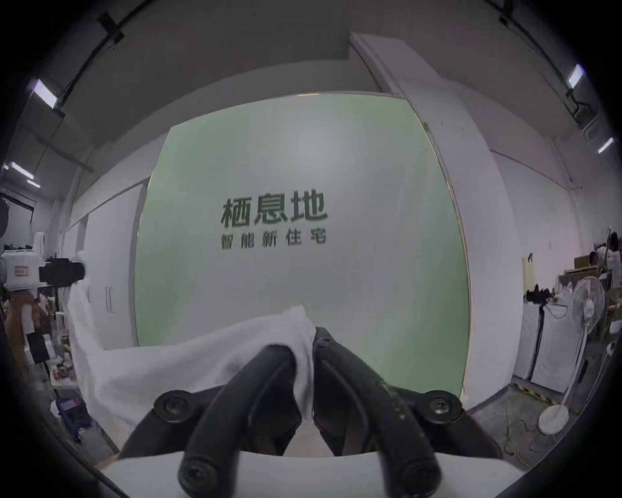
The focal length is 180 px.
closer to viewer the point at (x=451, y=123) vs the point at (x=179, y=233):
point at (x=179, y=233)
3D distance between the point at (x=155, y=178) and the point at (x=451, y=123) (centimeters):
229.0
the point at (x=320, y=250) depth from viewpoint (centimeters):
46.6
